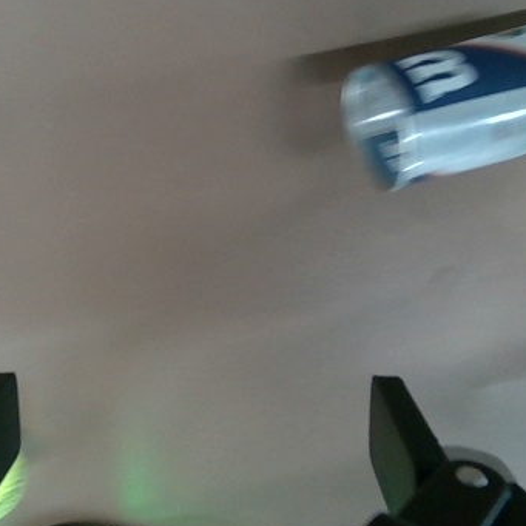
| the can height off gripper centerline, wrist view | 3.8 in up. |
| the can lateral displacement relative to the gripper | 6.3 in to the right. |
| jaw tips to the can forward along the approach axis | 6.8 in. |
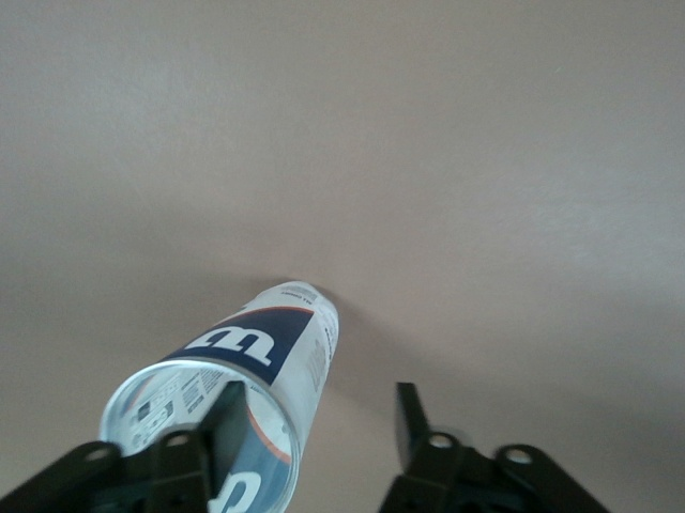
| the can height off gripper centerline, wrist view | 1.0 in up. |
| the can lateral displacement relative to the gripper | 0.8 in to the left. |
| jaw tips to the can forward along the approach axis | 0.5 in. |
